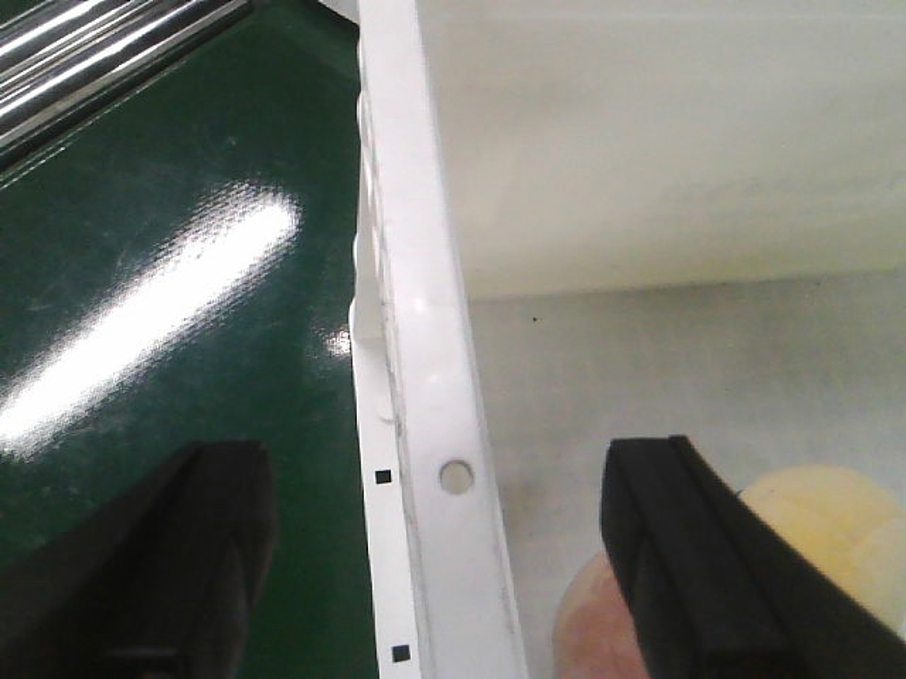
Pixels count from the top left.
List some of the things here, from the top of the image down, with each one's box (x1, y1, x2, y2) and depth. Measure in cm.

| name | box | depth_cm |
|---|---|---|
| white plastic bin | [351, 0, 906, 679] | 32.3 |
| metal rail | [0, 0, 251, 170] | 42.3 |
| yellow fruit | [742, 465, 906, 629] | 29.5 |

